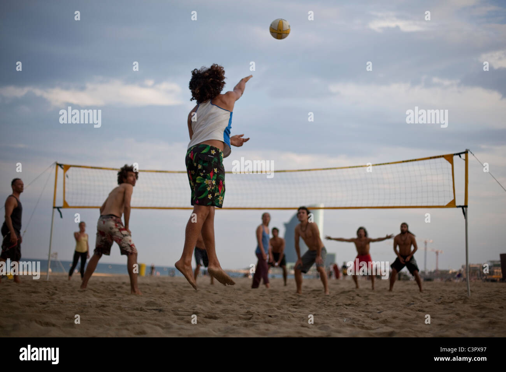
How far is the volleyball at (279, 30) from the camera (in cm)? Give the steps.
Edge pixels: (279, 18), (279, 39)
Real span ≈ 25.3 cm
Span in pixels = 39 − 18 = 21 px
Focal length ≈ 400 px
Distance from the camera = focal length × real span ÷ span in pixels = 400 × 25.3 ÷ 21 = 481.9 cm
